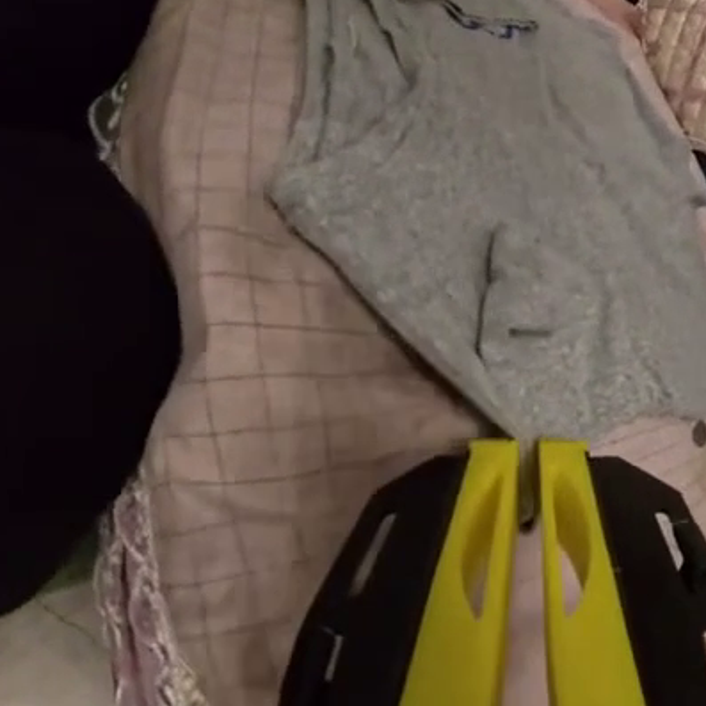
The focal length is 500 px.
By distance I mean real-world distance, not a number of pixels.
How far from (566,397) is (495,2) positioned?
0.354 metres

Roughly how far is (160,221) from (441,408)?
136 millimetres

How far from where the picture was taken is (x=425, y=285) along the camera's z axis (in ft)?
0.745

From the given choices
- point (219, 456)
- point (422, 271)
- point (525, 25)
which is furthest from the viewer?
point (525, 25)

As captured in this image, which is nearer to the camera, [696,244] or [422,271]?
[422,271]

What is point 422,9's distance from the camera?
312mm

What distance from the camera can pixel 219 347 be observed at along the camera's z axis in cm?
17.7

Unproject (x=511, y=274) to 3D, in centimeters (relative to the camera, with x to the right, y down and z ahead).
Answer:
(7.9, -4.2, 25.4)

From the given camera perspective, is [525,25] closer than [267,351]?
No

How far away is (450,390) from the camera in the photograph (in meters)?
0.218

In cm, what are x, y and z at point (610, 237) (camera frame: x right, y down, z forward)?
(19.1, -9.7, 35.4)

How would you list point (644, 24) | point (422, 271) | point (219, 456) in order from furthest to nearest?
point (644, 24) > point (422, 271) > point (219, 456)

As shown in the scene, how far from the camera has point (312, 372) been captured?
0.191 m

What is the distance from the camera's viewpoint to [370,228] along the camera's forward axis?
8.86 inches

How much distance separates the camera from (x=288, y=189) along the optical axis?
0.692 feet

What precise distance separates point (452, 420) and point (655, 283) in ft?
0.952

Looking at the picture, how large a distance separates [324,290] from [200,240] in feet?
0.168

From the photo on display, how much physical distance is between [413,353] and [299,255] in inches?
2.42

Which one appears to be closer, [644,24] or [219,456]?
[219,456]

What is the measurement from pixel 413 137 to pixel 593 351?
0.160m

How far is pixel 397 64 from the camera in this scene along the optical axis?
0.277 meters

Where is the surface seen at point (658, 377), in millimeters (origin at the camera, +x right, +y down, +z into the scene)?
(220, 12, 322)

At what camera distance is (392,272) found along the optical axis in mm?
221
